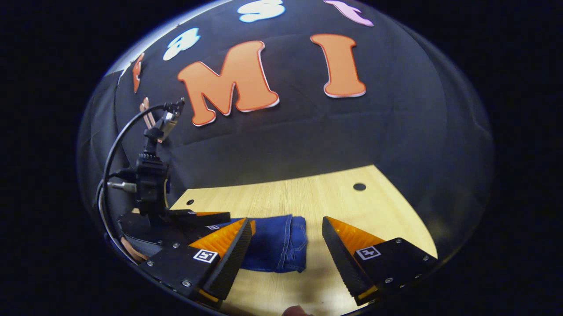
- Estimate the distance from the camera to the point at (290, 125). Tell me briefly.
- Roughly 49.6 cm.
- Can you tell me whether the point at (239, 136) or the point at (257, 107) is closer to the camera? Tell me briefly.
- Looks like the point at (257, 107).
- I want to know how far the point at (368, 73) is from the camera. Tell me briefly.
- 35.5 cm or so.
